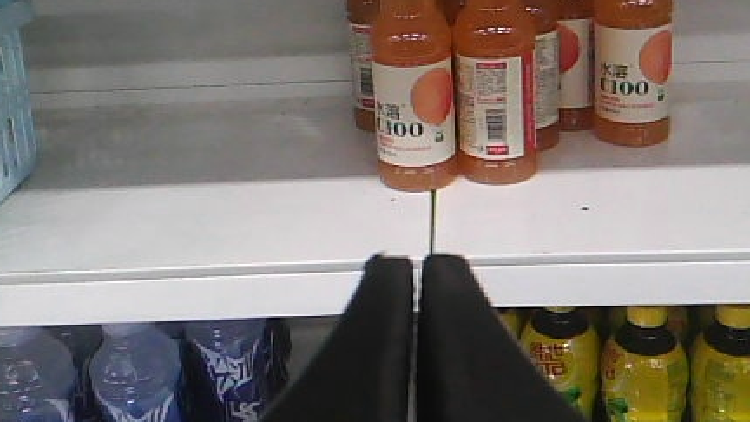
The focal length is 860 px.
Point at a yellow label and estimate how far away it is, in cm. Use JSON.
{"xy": [644, 386], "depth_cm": 66.8}
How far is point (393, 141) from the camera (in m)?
0.663
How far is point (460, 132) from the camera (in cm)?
67.2
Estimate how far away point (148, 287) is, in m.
0.576
